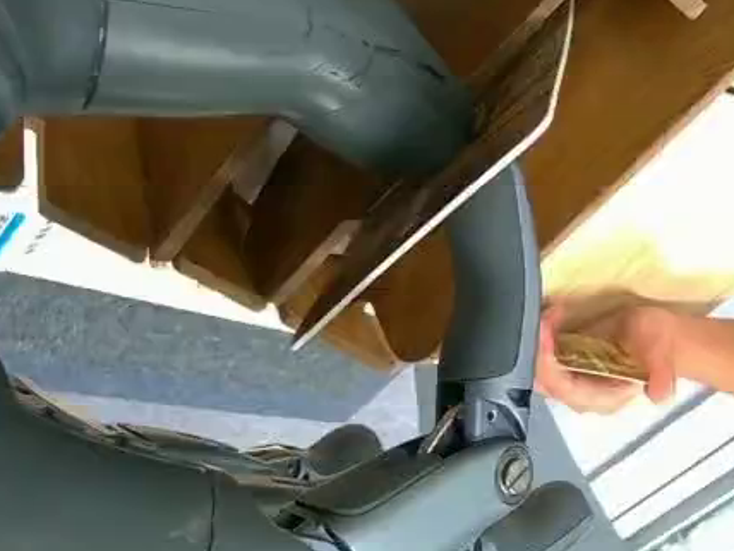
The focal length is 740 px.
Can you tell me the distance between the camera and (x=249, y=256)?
0.532 feet

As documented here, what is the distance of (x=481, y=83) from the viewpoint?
122 millimetres

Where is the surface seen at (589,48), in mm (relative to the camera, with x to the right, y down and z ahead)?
(43, -43, 136)

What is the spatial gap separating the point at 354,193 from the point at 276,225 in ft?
0.080

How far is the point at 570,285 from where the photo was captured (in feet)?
1.343

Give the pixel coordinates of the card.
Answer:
(450, 182)

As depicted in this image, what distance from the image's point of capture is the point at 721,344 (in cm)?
45.6

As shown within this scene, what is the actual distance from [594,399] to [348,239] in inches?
13.52

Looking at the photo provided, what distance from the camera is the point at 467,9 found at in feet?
0.420

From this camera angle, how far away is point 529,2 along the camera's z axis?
0.115 metres

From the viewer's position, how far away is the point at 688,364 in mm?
459

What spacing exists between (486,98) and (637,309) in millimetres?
373

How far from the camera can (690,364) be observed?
45.9 centimetres

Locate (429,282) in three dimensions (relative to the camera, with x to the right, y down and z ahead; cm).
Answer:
(1.4, 0.1, 16.2)
